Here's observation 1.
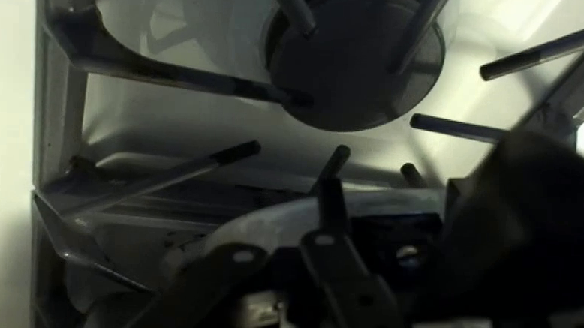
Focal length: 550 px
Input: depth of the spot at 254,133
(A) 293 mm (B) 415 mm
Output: A
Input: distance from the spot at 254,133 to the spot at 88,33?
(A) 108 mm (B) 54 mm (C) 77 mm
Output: A
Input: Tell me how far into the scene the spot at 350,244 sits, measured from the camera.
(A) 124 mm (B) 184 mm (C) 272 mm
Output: A
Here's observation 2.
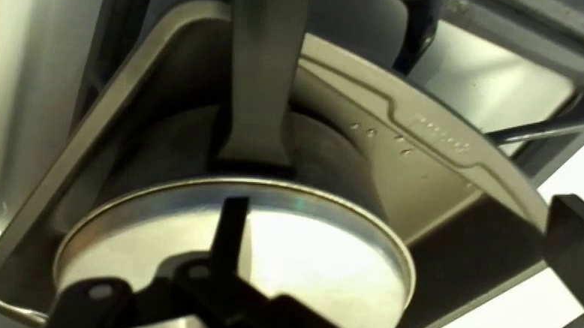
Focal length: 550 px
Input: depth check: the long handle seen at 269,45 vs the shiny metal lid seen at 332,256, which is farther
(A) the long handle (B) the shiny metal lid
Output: B
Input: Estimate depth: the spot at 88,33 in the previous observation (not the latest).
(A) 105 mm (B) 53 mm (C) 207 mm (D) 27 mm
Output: C
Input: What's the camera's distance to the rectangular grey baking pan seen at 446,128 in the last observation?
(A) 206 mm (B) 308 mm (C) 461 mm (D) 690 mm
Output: A
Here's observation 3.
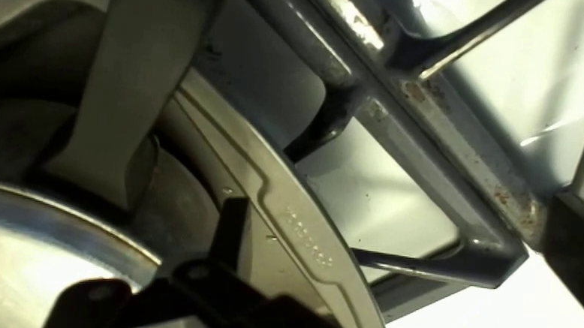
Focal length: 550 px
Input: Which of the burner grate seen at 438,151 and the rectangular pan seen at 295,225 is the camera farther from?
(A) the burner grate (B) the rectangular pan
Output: A
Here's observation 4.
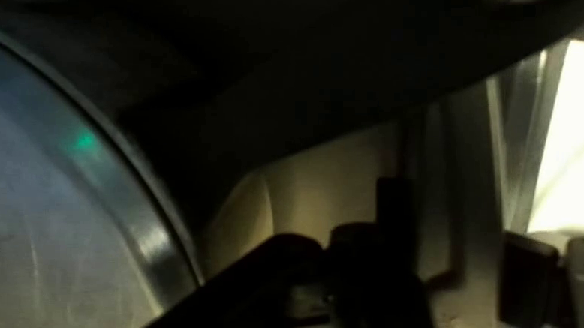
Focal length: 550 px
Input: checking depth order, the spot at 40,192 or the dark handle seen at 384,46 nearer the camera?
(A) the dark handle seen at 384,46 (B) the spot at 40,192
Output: A
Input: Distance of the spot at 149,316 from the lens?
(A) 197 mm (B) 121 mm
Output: B
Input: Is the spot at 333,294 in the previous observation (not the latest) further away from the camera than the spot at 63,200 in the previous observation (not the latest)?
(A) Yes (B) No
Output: A
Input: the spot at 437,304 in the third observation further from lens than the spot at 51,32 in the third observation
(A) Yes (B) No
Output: A
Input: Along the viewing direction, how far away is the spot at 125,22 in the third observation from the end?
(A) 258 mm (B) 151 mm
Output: A
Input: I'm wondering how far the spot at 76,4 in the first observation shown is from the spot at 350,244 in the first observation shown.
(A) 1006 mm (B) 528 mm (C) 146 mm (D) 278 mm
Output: C
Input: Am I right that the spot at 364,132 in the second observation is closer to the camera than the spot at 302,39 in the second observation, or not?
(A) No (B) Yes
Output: A
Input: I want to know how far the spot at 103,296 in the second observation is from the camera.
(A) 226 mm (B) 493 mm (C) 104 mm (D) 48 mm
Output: C
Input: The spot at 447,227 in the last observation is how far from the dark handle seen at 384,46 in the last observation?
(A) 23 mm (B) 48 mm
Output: B
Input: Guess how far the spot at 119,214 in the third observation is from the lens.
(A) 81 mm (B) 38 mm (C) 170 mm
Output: C
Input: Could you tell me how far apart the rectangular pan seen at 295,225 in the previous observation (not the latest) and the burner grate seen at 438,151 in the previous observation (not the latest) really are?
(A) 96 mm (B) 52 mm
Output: A
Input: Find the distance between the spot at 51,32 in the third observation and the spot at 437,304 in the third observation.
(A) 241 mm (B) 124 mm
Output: A
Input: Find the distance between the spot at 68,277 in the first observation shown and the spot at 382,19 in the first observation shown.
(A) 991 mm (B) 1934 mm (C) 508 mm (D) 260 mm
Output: D
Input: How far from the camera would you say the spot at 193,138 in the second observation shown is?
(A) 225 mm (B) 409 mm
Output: A
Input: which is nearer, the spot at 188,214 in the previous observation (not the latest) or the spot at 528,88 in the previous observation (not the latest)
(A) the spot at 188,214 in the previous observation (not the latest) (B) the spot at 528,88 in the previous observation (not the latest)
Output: A
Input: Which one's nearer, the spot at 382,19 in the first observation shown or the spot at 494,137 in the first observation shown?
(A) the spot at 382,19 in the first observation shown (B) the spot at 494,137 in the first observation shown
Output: A
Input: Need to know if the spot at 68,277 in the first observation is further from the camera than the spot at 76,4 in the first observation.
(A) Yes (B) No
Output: A
